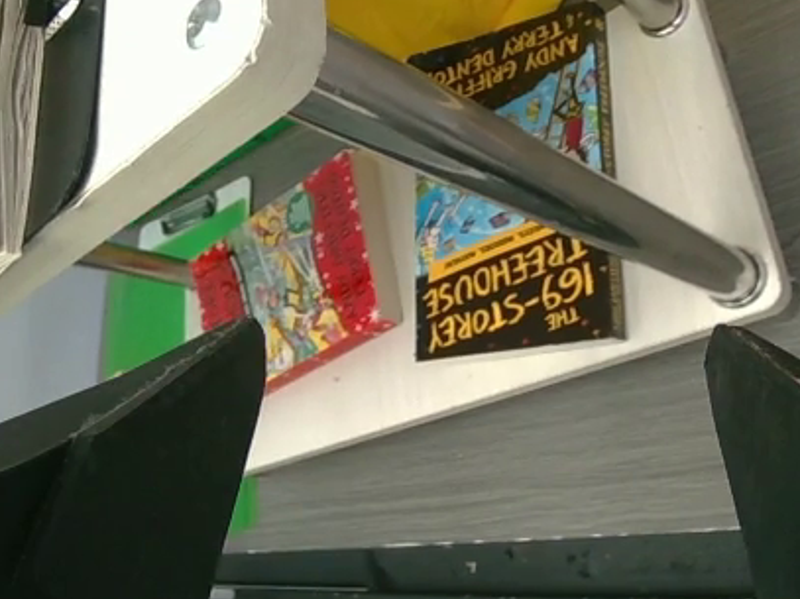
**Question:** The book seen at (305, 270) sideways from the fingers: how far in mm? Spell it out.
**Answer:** left one hundred thirty-two millimetres

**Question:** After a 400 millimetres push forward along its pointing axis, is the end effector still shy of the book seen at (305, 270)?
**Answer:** no

